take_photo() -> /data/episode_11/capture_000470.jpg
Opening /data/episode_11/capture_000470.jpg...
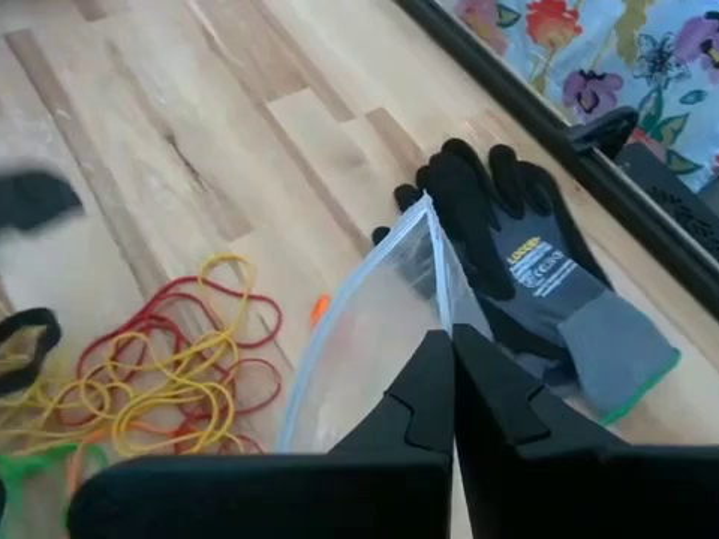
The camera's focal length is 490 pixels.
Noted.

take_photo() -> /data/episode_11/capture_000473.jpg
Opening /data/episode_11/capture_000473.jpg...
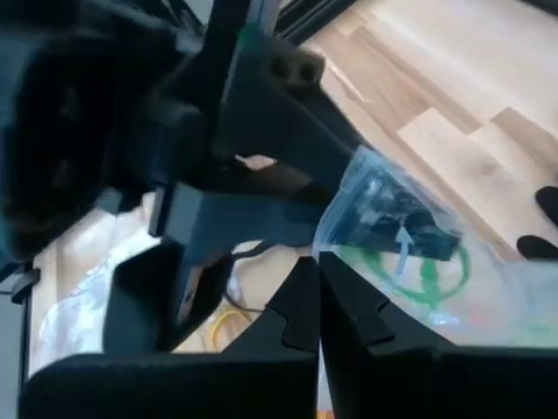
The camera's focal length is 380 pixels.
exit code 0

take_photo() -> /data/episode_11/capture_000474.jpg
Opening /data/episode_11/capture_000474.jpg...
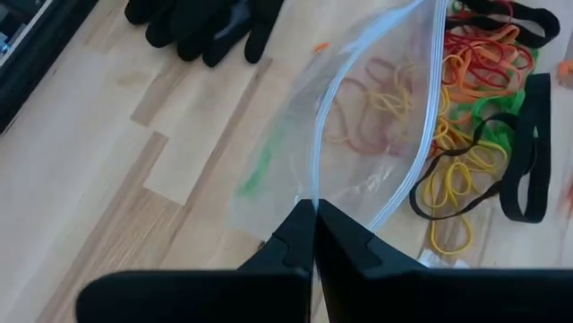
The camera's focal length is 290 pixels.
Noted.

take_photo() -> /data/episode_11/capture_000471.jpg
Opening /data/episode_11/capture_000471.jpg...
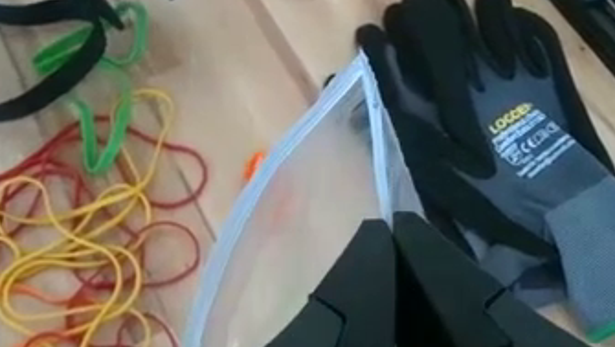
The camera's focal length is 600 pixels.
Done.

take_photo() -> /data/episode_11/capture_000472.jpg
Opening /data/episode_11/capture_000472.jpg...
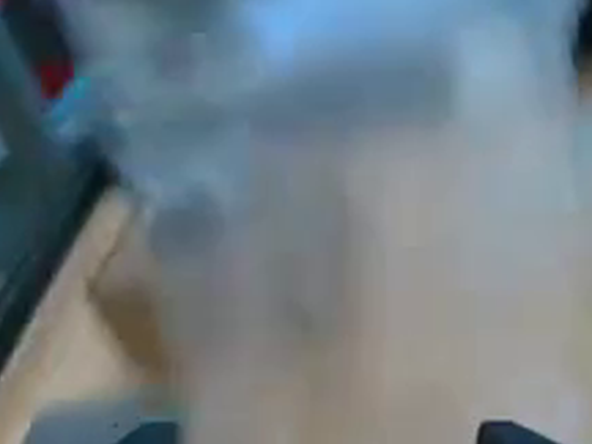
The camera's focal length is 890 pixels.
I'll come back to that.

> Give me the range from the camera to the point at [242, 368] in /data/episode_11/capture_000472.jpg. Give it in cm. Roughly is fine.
Estimated at 41 centimeters.
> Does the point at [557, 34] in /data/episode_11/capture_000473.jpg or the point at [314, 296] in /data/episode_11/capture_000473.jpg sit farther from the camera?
Looks like the point at [557, 34] in /data/episode_11/capture_000473.jpg.
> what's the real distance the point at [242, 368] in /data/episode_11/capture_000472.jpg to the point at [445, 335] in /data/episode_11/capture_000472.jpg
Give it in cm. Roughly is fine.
Best guess: 10 centimeters.
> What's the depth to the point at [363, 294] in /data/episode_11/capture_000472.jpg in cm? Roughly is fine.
Close to 43 centimeters.
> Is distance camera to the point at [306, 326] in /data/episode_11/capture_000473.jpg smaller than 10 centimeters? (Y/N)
Y.
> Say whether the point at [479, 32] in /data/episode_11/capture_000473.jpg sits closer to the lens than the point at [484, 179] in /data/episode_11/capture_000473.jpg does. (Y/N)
N.
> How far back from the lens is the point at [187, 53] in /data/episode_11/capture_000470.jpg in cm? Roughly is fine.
Estimated at 44 centimeters.
